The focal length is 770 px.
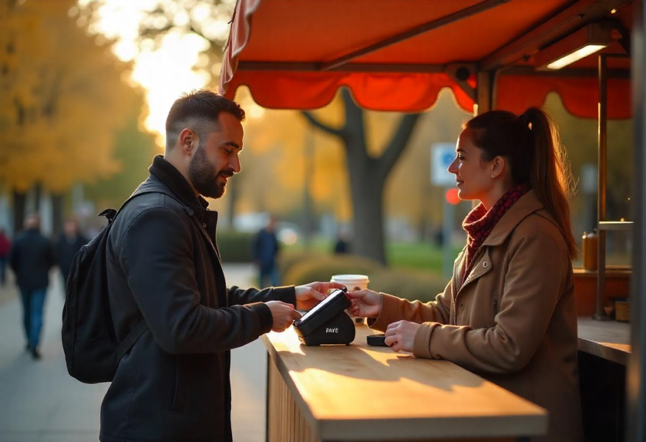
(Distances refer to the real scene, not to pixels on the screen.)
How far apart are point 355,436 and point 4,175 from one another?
2116 cm

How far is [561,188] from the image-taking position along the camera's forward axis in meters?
3.37

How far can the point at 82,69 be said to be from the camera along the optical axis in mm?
23969

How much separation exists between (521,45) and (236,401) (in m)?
5.18

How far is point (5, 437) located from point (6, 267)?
77.3 ft

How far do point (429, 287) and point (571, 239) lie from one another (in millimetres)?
8465

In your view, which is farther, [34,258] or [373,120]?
[373,120]

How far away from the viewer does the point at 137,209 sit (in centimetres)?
298

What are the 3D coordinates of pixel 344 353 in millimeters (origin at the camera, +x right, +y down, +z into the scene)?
(92, 575, 3350)

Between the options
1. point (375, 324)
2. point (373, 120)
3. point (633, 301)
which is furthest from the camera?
point (373, 120)

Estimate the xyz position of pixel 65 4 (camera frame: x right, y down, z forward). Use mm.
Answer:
(-6196, -5231, 18609)

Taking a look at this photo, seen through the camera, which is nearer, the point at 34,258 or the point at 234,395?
the point at 234,395

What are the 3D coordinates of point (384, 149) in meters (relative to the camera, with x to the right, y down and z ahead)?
(1.35, -1.57, 16.95)

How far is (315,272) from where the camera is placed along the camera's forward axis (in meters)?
16.1

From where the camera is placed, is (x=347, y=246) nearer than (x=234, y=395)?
No

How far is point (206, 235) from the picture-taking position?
326cm

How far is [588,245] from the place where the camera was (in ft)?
17.0

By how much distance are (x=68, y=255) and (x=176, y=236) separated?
1139 centimetres

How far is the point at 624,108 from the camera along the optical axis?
5.61 metres

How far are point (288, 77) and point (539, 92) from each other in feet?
5.82

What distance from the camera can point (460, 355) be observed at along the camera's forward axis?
3072 mm

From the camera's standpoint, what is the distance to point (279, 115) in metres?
23.2

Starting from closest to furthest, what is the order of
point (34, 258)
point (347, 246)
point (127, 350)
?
1. point (127, 350)
2. point (34, 258)
3. point (347, 246)
